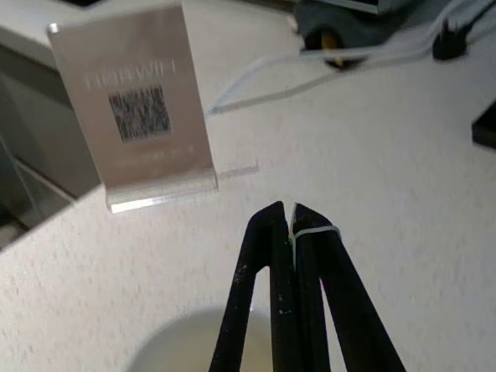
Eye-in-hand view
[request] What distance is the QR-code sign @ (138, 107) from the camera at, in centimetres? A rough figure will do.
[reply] Approximately 42 centimetres.
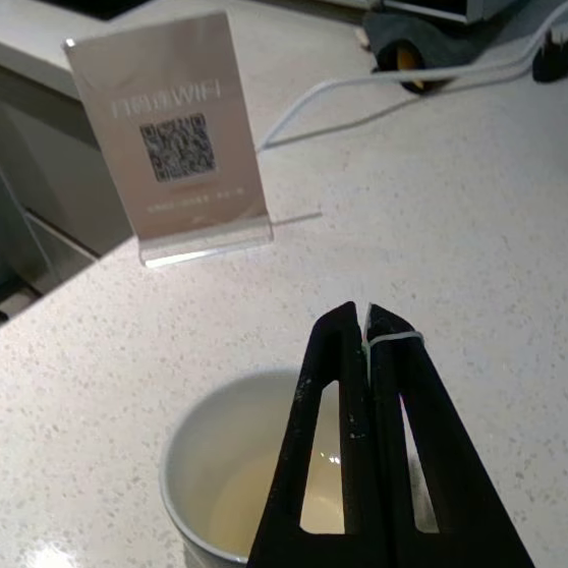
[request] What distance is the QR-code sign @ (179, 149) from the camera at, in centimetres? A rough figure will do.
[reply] Approximately 43 centimetres.
